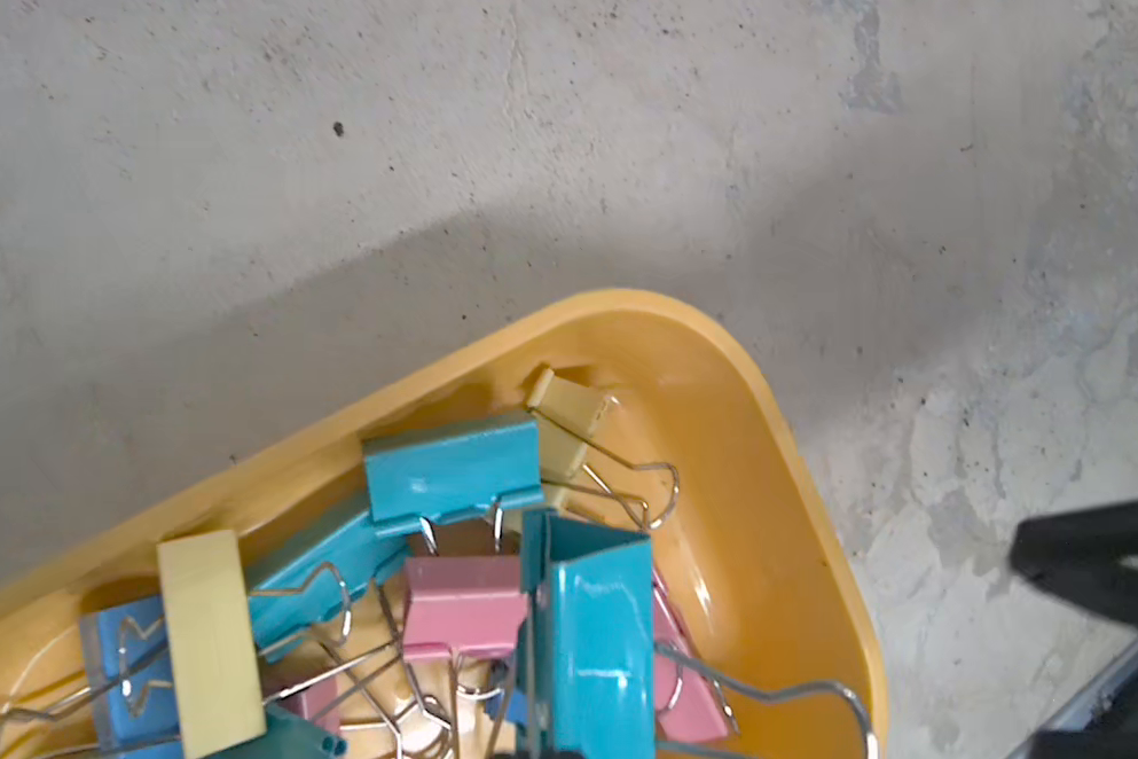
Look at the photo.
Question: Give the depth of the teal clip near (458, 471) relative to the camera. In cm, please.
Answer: Approximately 22.2 centimetres.

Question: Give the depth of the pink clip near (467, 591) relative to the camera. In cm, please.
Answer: Approximately 21.6 centimetres.

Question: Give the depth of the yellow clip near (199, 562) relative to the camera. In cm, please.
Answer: Approximately 19.8 centimetres.

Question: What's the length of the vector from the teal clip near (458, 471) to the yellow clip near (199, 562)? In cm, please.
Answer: 7.0 centimetres or so.

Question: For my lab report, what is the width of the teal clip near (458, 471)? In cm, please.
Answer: The teal clip near (458, 471): about 2.6 centimetres.

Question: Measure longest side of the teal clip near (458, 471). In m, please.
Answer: Roughly 0.049 metres at its longest.

